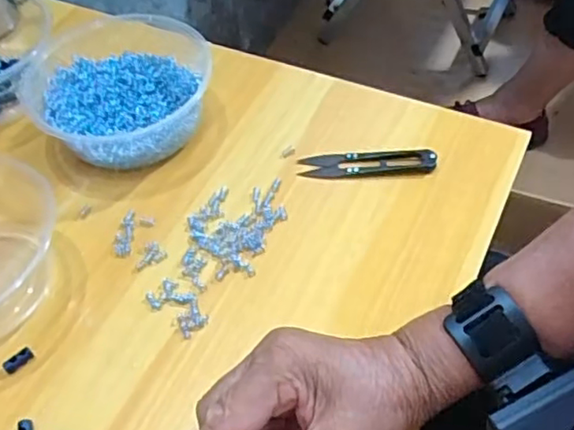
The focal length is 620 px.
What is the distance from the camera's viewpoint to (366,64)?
4.471 ft

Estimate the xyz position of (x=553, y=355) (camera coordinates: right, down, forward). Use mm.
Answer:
(139, 73, 321)

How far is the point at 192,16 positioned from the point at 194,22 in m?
0.017

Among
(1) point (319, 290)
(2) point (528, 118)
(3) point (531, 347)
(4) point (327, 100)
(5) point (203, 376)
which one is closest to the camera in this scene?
(3) point (531, 347)

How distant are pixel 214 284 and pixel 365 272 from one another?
0.340ft

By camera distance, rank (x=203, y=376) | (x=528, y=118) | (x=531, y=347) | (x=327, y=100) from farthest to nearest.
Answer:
(x=528, y=118) > (x=327, y=100) > (x=203, y=376) > (x=531, y=347)

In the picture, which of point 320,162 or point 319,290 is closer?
point 319,290

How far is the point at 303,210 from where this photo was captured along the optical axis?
46.0 cm

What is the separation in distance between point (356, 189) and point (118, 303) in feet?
0.625

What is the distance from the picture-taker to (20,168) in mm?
479

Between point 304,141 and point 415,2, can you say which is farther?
point 415,2

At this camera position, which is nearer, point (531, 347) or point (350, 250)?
point (531, 347)

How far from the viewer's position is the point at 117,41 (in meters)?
0.547

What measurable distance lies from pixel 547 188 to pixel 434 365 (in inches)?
33.17

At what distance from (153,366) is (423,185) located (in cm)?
23.4

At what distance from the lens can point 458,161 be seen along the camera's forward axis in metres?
0.474

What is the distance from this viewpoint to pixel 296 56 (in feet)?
4.300

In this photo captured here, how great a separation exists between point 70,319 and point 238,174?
160mm

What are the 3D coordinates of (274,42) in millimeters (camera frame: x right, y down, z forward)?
(-25, -353, 1289)

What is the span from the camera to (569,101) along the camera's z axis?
3.902 ft

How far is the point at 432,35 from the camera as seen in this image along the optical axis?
1.422 m

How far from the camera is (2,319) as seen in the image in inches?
16.37

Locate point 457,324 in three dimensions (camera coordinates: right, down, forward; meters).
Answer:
(0.088, 0.057, 0.320)
